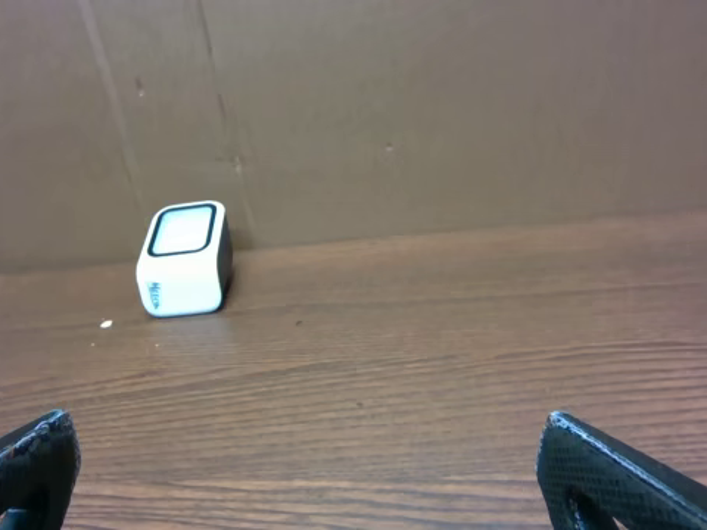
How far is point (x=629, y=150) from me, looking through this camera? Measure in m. about 0.587 meters
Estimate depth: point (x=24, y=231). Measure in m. about 0.651 meters
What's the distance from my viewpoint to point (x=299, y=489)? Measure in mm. about 299 millimeters
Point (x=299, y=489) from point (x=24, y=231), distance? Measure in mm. about 601 millimeters
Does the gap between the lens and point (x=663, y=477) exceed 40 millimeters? yes
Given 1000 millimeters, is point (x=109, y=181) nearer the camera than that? yes
